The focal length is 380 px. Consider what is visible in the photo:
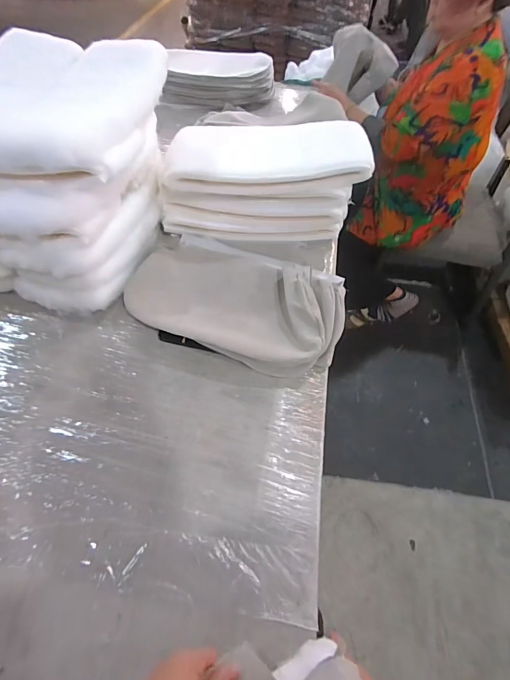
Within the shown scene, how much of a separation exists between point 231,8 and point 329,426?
2407 mm

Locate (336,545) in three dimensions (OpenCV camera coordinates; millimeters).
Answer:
(256, 648, 1287)

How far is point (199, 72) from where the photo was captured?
121.4 cm

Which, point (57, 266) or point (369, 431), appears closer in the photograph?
point (57, 266)

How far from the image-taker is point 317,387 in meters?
0.795

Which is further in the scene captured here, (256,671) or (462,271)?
(462,271)

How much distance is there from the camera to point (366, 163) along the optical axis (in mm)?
801

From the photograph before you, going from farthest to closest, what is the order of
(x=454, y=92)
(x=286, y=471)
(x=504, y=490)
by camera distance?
(x=504, y=490), (x=454, y=92), (x=286, y=471)

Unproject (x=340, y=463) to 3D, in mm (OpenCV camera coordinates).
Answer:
(305, 437, 1420)

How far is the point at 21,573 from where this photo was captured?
0.593 meters

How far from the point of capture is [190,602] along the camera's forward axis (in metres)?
0.581

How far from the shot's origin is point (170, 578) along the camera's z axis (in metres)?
0.598

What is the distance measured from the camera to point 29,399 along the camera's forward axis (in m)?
0.753

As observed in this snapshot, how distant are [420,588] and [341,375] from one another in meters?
0.712

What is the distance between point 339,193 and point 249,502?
0.677 metres

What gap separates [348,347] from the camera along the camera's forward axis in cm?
164.5

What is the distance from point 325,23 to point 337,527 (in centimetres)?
263.9

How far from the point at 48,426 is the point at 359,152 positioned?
857 mm

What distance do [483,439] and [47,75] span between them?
177.6 centimetres

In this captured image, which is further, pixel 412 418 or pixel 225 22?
pixel 225 22

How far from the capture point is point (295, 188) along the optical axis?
2.862 ft

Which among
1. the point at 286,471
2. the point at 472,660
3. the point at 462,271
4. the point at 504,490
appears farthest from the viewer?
the point at 462,271

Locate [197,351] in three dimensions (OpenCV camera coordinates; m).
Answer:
(-0.122, 0.022, 0.802)
